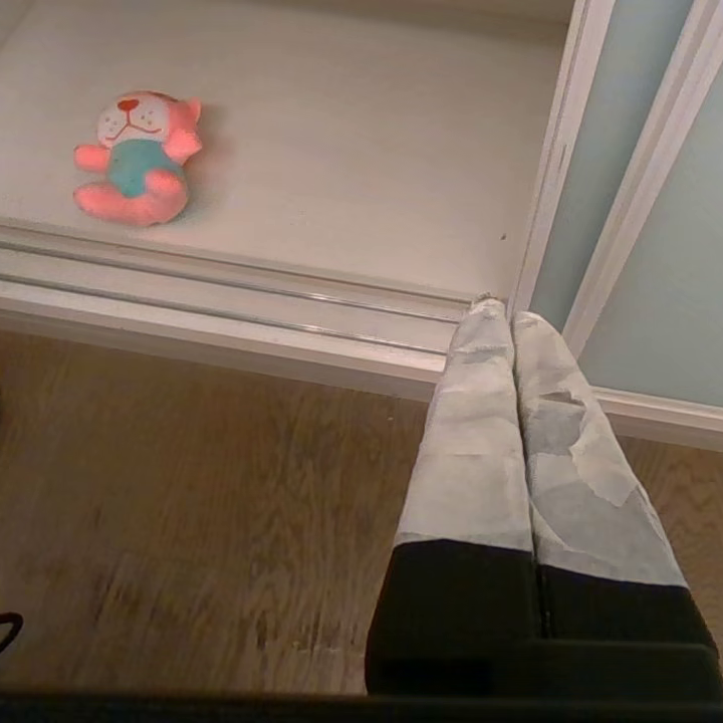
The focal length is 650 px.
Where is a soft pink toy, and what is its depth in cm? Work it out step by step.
Location: (146, 132)
Edge pixels: (76, 147), (182, 165)
Apparent size = √((182 − 76)² + (165 − 147)²) = 108 px
Actual size ≈ 11.8 cm
Depth = focal length × actual size ÷ apparent size = 650 × 11.8 ÷ 108 = 71.0 cm
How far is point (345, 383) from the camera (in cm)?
73.0
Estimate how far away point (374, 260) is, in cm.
72.3
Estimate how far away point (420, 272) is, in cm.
71.9
